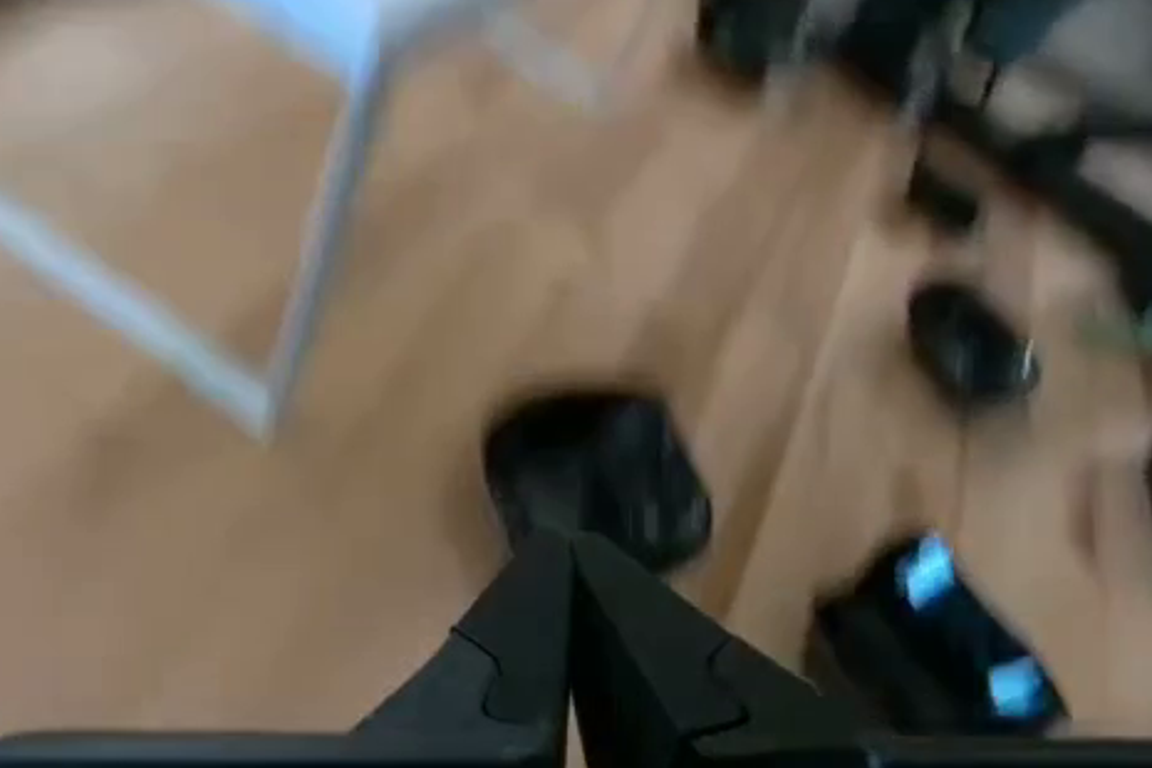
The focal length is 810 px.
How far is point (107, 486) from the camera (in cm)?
24.4
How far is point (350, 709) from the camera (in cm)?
23.4
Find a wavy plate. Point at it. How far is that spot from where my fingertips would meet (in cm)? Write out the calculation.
Where the fingertips would meet: pixel (578, 576), depth: about 11.0 cm
Wavy plate: pixel (595, 469), depth: about 28.3 cm
Ahead = object depth - fingertip depth = 28.3 - 11.0 = 17.3 cm
Right of the fingertips: about 2.2 cm
Down from the fingertips: about -0.7 cm
Straight-line distance = sqrt(ahead^2 + right^2 + down^2) = sqrt(17.3^2 + 2.2^2 + (-0.7)^2) = 17.5 cm
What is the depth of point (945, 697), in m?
0.269
